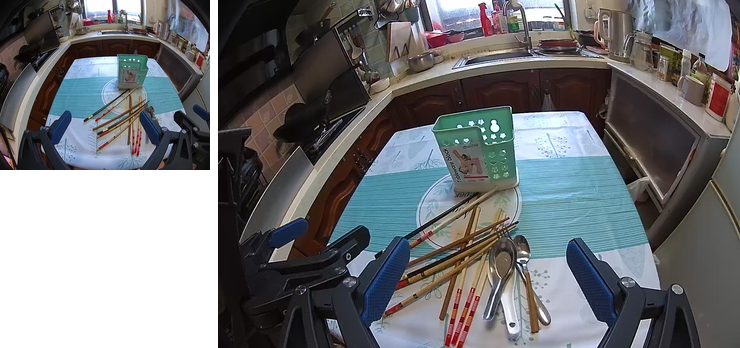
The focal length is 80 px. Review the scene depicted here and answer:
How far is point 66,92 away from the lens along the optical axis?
0.382m

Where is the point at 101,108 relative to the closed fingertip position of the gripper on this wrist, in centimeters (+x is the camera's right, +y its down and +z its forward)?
(-0.9, 4.2, 18.3)

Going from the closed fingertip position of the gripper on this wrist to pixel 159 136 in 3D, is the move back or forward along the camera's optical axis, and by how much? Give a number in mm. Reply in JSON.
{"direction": "back", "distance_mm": 74}

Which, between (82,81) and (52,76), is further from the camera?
(52,76)

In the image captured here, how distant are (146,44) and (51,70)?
106.2 cm

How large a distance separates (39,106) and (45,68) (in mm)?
238

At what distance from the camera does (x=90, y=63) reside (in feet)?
1.771

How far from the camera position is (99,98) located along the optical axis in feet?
1.130

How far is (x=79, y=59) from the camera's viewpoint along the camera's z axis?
0.602 meters

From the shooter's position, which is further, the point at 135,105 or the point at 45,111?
the point at 45,111

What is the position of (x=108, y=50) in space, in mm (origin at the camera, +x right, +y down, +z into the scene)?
(58, -454, 887)

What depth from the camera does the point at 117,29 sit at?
1.102 meters

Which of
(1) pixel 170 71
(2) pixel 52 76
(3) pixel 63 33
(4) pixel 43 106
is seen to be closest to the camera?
(4) pixel 43 106

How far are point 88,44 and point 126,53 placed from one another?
473mm

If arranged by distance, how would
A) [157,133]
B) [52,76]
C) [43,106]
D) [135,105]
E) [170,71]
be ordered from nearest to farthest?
[157,133], [135,105], [43,106], [52,76], [170,71]

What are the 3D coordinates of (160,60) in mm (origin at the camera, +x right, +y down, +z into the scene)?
(748, -381, 842)

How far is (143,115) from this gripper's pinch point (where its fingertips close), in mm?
64

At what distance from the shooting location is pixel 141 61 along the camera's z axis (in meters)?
0.324

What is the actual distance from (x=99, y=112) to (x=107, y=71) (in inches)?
10.07

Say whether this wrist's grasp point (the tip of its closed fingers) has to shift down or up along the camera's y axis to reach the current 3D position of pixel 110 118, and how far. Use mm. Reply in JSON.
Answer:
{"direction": "down", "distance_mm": 77}

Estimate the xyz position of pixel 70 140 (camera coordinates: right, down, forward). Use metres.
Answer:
(-0.123, 0.190, 0.232)

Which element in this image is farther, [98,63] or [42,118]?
[98,63]

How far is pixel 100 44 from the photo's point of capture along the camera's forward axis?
82.8 cm

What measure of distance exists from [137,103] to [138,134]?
0.133 meters

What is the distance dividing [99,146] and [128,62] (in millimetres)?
311

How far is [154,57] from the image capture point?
92.5cm

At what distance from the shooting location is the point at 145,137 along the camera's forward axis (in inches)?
8.60
